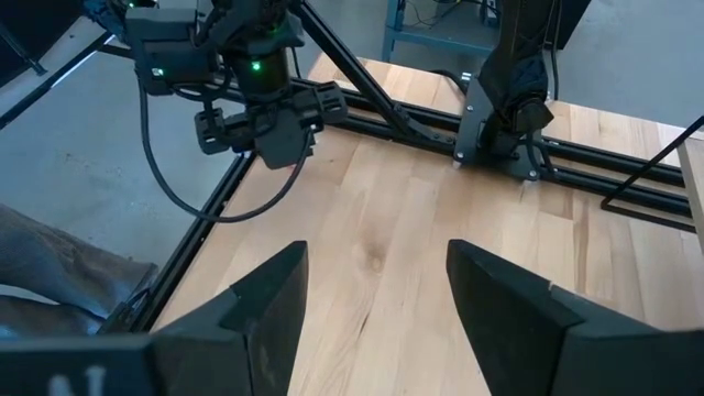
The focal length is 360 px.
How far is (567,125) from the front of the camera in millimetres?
602

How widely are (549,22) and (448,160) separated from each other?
0.771 feet

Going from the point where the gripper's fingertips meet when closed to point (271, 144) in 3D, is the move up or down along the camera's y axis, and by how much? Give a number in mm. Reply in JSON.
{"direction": "up", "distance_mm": 74}

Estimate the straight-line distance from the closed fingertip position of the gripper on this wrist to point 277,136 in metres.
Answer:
0.30

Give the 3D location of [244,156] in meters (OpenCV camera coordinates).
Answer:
(-0.168, -0.060, 0.554)

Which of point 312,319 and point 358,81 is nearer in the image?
point 312,319

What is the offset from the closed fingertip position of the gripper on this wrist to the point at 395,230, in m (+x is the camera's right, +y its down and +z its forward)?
(0.049, 0.030, 0.380)

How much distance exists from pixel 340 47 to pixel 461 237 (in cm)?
30.5

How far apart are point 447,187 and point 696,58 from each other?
2358 mm

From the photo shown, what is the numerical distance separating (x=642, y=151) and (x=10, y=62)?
261.5cm

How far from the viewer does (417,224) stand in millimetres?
494

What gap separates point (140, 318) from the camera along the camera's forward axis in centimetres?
41.7

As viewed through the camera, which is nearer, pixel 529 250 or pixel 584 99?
pixel 529 250

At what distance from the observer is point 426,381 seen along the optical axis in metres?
0.38

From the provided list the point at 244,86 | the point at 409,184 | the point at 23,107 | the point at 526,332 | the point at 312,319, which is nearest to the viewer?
the point at 526,332

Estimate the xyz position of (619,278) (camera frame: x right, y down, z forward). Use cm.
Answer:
(34.3, 10.7, 44.9)

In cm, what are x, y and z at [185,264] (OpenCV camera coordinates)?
(-21.9, 9.1, 46.3)

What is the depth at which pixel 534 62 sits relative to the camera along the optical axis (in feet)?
1.32

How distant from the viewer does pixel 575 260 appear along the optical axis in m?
0.46

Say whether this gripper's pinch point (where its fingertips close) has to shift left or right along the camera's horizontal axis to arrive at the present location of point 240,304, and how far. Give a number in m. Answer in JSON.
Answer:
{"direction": "left", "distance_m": 0.031}

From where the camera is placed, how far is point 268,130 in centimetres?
38.3

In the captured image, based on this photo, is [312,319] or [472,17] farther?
[472,17]

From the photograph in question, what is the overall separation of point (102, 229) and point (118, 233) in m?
0.07

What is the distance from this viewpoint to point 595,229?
0.49 meters

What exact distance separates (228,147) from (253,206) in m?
0.12

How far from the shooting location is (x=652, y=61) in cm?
192.4

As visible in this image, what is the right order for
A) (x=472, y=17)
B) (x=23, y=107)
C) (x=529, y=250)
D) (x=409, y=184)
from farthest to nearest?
1. (x=472, y=17)
2. (x=23, y=107)
3. (x=409, y=184)
4. (x=529, y=250)
